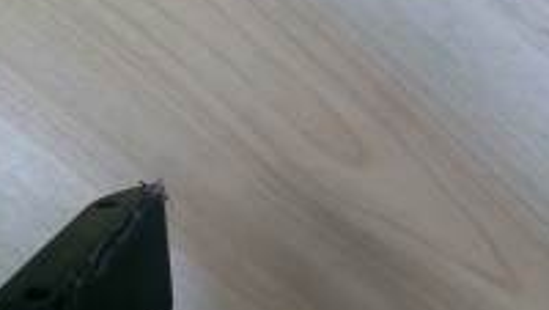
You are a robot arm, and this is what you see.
Q: How far off is the point at (124,182) from the point at (75,234)? Measure in mm. No need to be exact. Tell me briefly.
A: Approximately 61 mm.
Q: How much extra distance from the camera does the point at (418,201) have compared with the point at (75,234)? Measure in mm. No need to be exact. Answer in a sentence.
A: The point at (418,201) is farther by 58 mm.
Q: What is the distance between the point at (253,45) and the point at (495,138), measured point to point? Measure in mm. No need to be exact. Tell me briefly.
A: Roughly 61 mm in a straight line.
